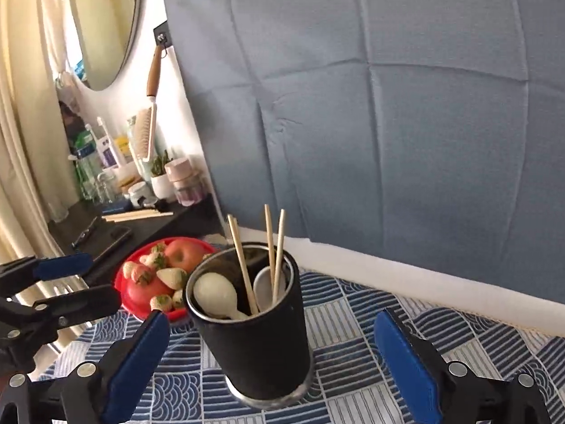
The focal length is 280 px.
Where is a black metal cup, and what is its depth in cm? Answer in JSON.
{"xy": [263, 353], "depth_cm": 22.3}
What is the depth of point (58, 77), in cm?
71.9
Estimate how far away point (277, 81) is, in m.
0.371
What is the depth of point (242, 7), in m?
0.318
